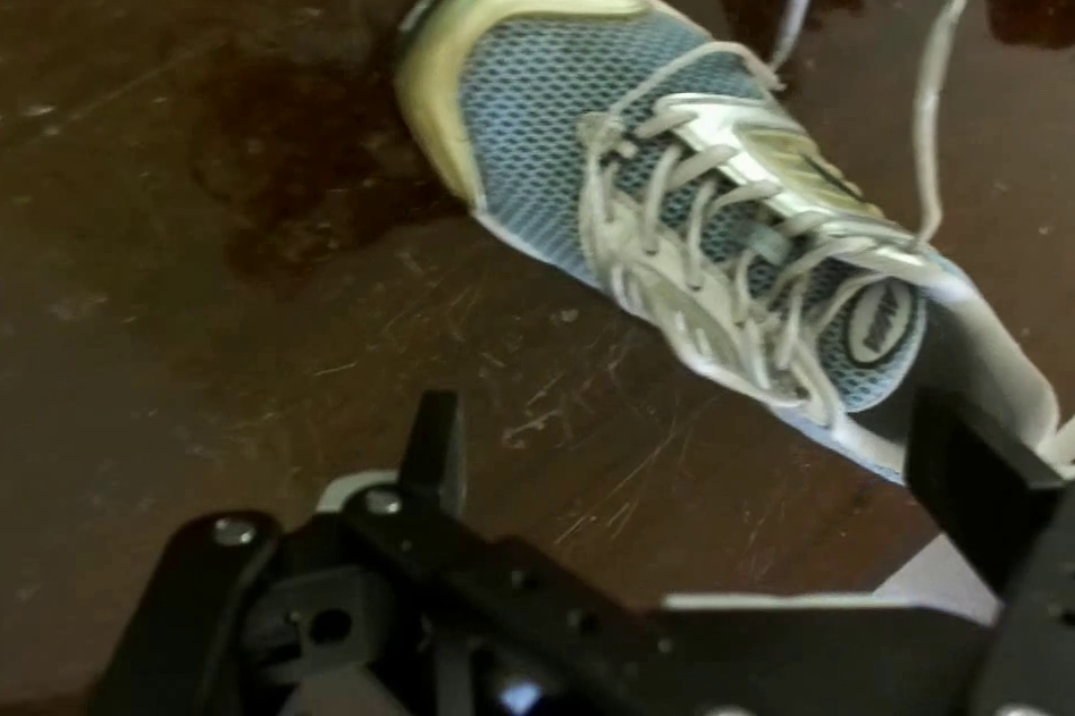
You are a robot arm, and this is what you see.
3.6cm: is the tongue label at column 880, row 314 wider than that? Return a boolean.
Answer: false
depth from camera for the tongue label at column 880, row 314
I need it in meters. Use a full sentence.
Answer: The tongue label at column 880, row 314 is at a depth of 0.242m.
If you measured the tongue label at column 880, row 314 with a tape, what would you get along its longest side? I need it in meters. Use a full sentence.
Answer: Taking its longest dimension, the tongue label at column 880, row 314 measures about 0.025m.
